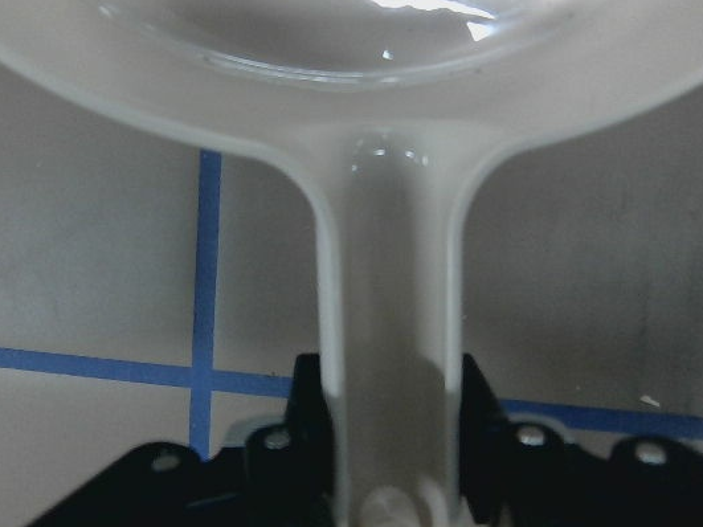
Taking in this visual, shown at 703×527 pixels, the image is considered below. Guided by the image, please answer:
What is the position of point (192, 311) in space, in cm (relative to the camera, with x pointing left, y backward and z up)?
(7.3, -27.8, -2.2)

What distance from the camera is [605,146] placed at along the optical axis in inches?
10.27

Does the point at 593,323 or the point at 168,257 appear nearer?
the point at 593,323

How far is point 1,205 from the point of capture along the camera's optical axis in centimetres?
28.7

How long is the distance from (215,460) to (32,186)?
233 millimetres

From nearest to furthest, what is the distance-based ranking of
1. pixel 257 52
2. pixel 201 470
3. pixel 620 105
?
1. pixel 201 470
2. pixel 620 105
3. pixel 257 52

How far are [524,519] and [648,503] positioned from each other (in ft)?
0.070

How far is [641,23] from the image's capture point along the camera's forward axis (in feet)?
0.535

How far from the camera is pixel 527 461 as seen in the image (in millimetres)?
103

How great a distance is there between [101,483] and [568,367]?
211mm

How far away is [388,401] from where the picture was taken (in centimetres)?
14.5

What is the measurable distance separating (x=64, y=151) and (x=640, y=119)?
0.258m

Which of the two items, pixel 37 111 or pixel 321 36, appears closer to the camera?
pixel 321 36

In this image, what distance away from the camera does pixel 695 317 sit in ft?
0.834

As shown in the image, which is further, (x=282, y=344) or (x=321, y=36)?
(x=282, y=344)

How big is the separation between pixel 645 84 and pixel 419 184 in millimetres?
58

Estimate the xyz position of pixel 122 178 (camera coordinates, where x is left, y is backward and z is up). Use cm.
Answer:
(10.7, -28.2, 4.0)

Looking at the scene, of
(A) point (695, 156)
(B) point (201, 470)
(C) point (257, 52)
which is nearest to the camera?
(B) point (201, 470)

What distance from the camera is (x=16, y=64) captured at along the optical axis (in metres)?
0.128

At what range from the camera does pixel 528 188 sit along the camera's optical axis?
0.870 ft

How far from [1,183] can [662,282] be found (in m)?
0.300

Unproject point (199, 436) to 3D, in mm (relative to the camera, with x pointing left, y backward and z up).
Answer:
(68, -273, -77)

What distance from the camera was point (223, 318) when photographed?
0.275 m
